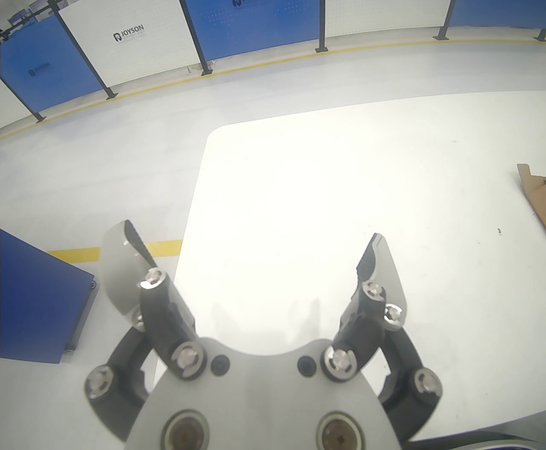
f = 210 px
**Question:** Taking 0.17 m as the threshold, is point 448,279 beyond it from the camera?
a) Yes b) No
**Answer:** a

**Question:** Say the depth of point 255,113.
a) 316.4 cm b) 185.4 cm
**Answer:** b

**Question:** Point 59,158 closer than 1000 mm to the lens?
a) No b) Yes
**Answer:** a

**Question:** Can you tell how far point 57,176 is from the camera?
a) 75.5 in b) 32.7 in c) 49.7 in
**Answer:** a

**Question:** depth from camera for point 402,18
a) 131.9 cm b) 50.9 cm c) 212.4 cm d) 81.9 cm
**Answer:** c

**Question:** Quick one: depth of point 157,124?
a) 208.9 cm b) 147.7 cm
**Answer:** a

